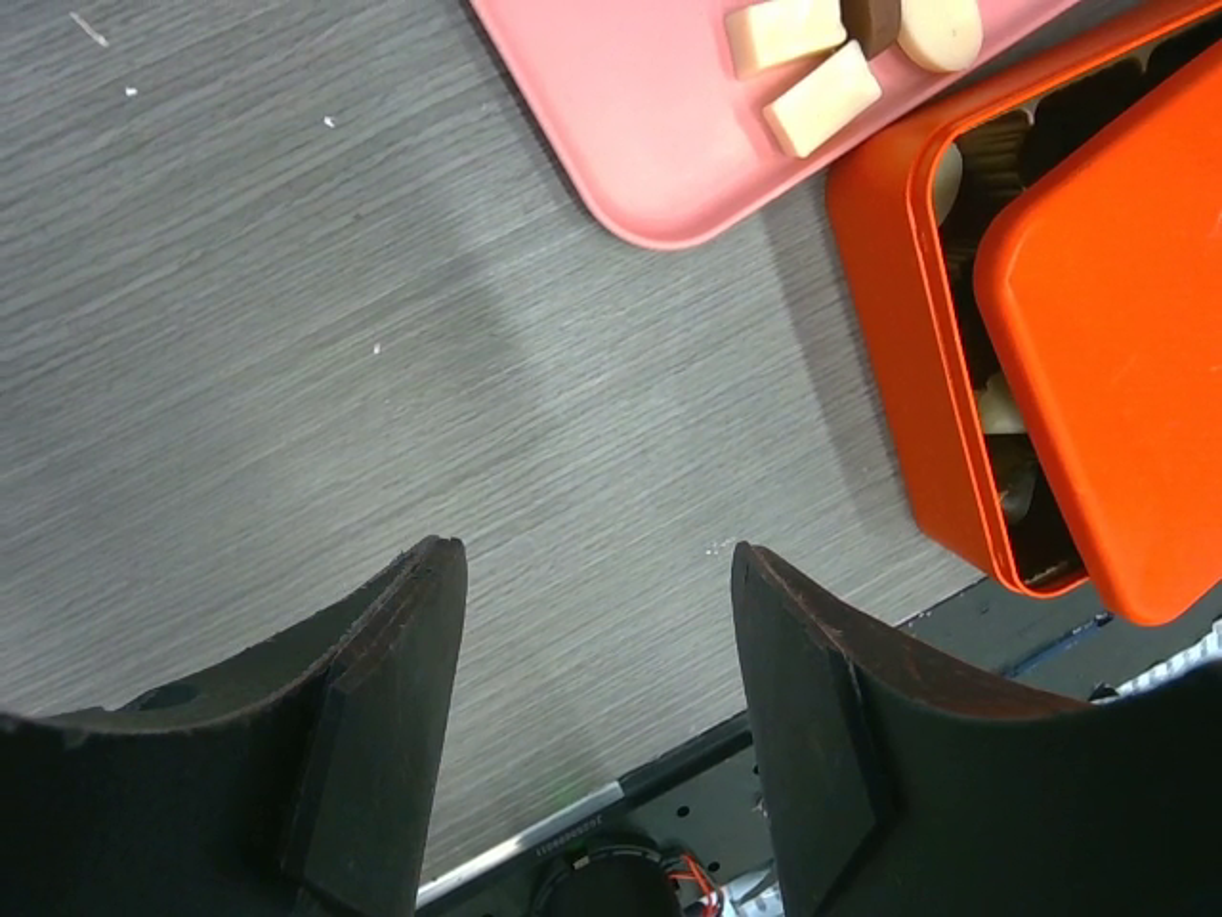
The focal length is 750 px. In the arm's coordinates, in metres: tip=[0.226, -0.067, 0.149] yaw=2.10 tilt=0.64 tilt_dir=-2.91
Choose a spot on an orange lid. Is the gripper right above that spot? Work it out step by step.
Orange lid: pixel (1100, 266)
Spot straight below the gripper: (520, 415)
Error right in the image ≈ 0.175 m
Error up in the image ≈ 0.054 m
Image right, in the arm's axes = (cos(yaw), sin(yaw)) = (cos(2.10), sin(2.10)) = (-0.505, 0.863)
Image up, in the arm's axes = (-sin(yaw), cos(yaw)) = (-0.863, -0.505)
Move = error right × image right + error up × image up = 0.175 × (-0.505, 0.863) + 0.054 × (-0.863, -0.505) = (-0.135, 0.124) m
Target = tip + move = (0.226, -0.067) + (-0.135, 0.124) = (0.091, 0.057) m
Distance to move = √((-0.135)² + 0.124²) = 0.183 m
Lined up (within 0.02 m)? 0.183 ≥ 0.02, so no
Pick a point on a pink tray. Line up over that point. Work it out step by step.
Pink tray: pixel (659, 138)
Spot straight below the gripper: (520, 415)
Error right in the image ≈ 0.049 m
Error up in the image ≈ 0.095 m
Image right, in the arm's axes = (cos(yaw), sin(yaw)) = (cos(2.10), sin(2.10)) = (-0.505, 0.863)
Image up, in the arm's axes = (-sin(yaw), cos(yaw)) = (-0.863, -0.505)
Move = error right × image right + error up × image up = 0.049 × (-0.505, 0.863) + 0.095 × (-0.863, -0.505) = (-0.107, -0.006) m
Target = tip + move = (0.226, -0.067) + (-0.107, -0.006) = (0.119, -0.073) m
Distance to move = √((-0.107)² + (-0.006)²) = 0.107 m
Already lined up (within 0.02 m)? 0.107 ≥ 0.02, so no
